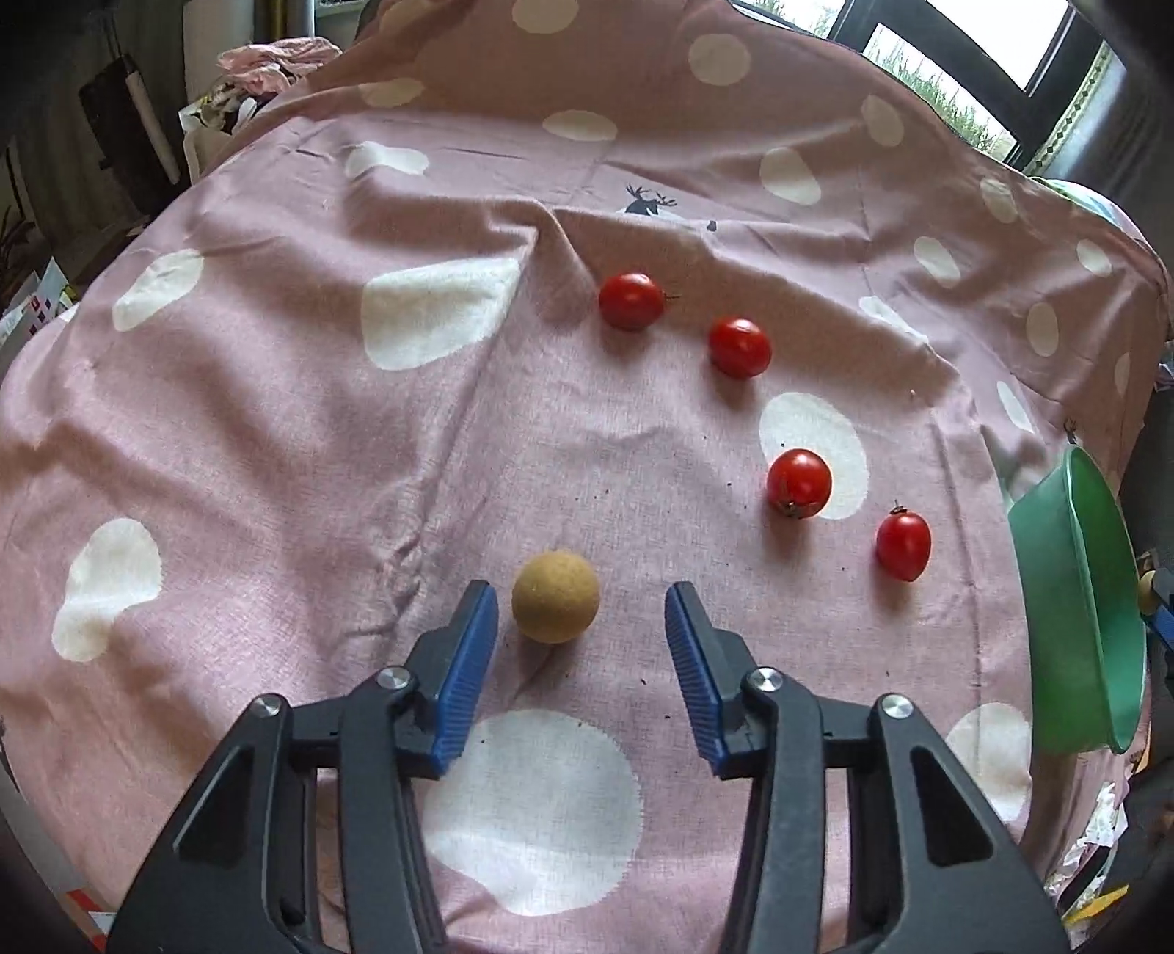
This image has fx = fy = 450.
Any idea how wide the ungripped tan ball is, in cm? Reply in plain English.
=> Close to 2.4 centimetres.
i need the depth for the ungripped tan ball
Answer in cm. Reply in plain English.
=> Roughly 11.6 centimetres from the viewpoint.
